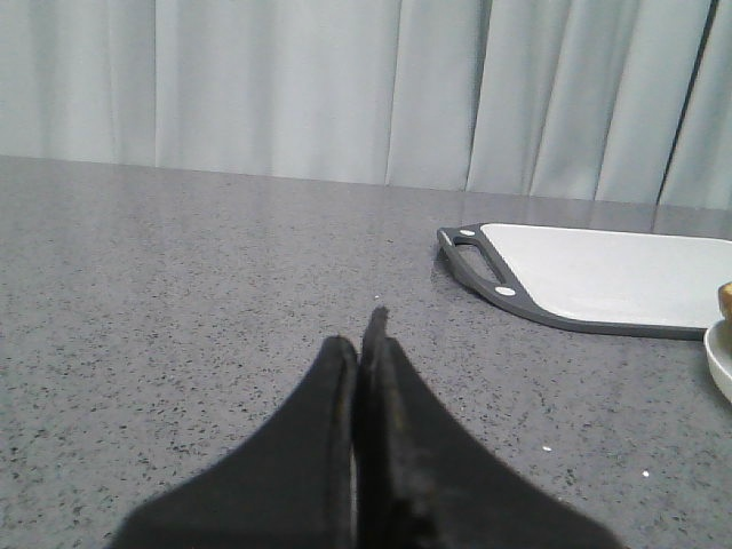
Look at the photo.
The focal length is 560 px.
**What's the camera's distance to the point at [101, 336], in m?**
About 0.334 meters

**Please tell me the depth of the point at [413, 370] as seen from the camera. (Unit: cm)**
About 10.6 centimeters

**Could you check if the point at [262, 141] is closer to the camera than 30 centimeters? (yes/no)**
No

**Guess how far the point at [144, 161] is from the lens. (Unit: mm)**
About 767 millimeters

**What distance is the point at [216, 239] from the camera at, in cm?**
About 51.4 centimeters

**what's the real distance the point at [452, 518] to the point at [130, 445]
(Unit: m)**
About 0.228 meters

